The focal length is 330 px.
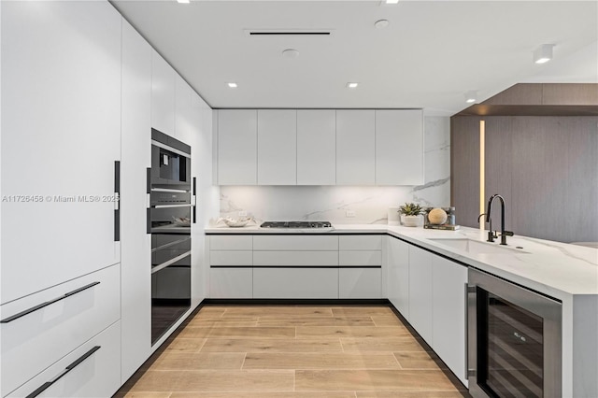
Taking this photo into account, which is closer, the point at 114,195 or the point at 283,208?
the point at 114,195

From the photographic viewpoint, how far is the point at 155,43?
2305 millimetres

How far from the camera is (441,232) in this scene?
3.40 m

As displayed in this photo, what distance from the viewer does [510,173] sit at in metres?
4.16

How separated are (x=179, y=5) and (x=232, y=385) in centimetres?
229

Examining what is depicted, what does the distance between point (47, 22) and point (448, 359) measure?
272 centimetres

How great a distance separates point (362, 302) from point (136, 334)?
240 cm

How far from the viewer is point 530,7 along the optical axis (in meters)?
1.86

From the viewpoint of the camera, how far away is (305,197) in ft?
14.1

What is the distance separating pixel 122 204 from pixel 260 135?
2.27 metres

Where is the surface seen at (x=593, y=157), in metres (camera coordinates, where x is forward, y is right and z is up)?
(4.14, 3.67, 0.52)

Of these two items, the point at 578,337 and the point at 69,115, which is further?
the point at 69,115

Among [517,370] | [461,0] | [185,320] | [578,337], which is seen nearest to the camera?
[578,337]

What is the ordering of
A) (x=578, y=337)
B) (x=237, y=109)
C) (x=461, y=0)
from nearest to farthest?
1. (x=578, y=337)
2. (x=461, y=0)
3. (x=237, y=109)

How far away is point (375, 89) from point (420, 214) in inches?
65.2

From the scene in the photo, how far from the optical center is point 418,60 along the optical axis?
2584 millimetres

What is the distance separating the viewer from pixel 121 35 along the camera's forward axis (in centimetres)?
193

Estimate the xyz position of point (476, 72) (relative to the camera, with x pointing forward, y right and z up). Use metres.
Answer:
(2.84, 1.52, 1.08)

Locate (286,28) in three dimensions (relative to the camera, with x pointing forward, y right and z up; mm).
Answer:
(2104, -80, 1077)

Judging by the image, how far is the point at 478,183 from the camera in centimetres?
420

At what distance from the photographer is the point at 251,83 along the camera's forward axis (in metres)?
3.12

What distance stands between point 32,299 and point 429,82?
3.24 m

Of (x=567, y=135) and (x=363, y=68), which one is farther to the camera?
(x=567, y=135)
